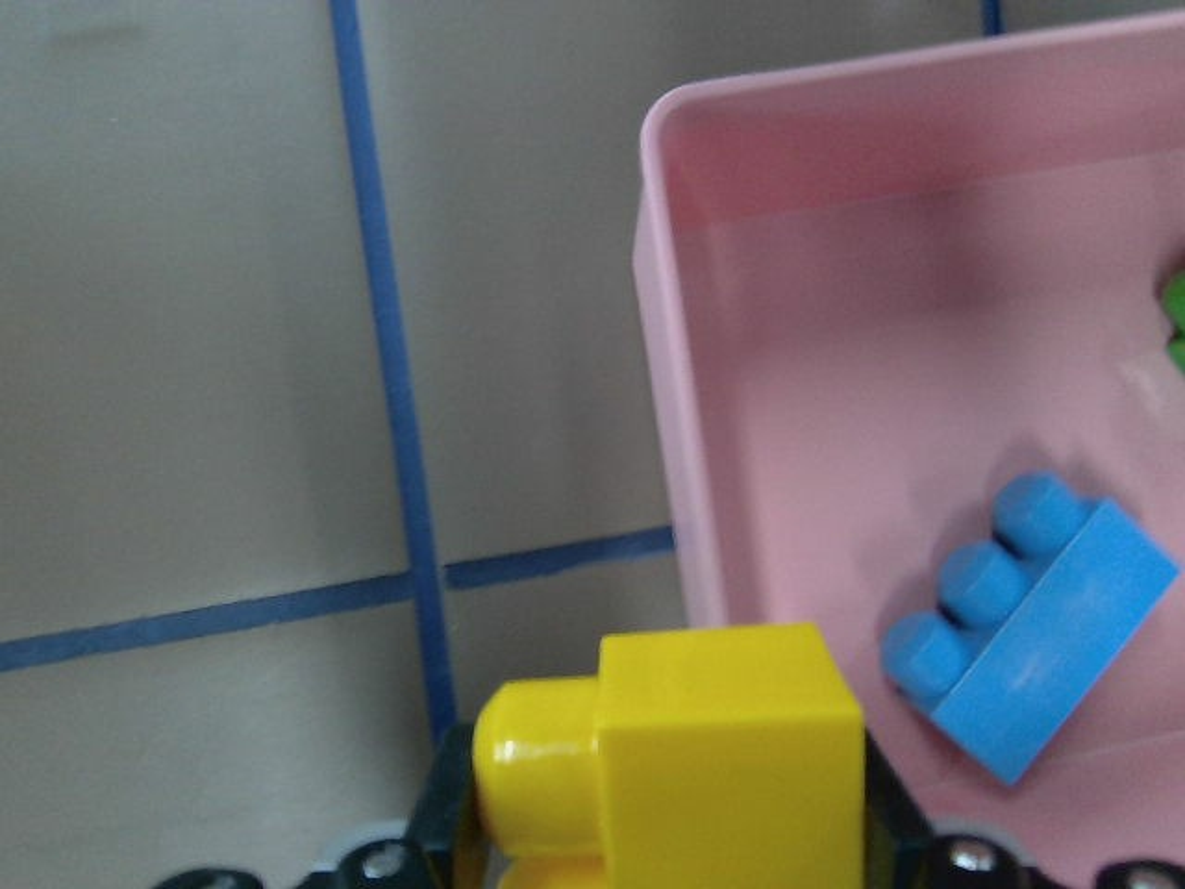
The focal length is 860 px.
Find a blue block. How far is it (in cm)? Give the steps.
Position in the image: (1047, 601)
Opposite edges: (937, 726), (1114, 504)
Span in the image = sqrt((1114 - 937)^2 + (726 - 504)^2) = 284 px
True span: about 9.8 cm
Distance from the camera = focal length * true span / span in the image = 860 * 9.8 / 284 = 29.7 cm
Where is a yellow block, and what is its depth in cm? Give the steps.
Position in the image: (697, 767)
Opposite edges: (474, 756), (861, 756)
Span in the image = 861 - 474 = 387 px
True span: about 6.2 cm
Distance from the camera = focal length * true span / span in the image = 860 * 6.2 / 387 = 13.8 cm
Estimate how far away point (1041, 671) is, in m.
0.294
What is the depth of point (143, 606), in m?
0.308
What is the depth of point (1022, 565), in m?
0.306
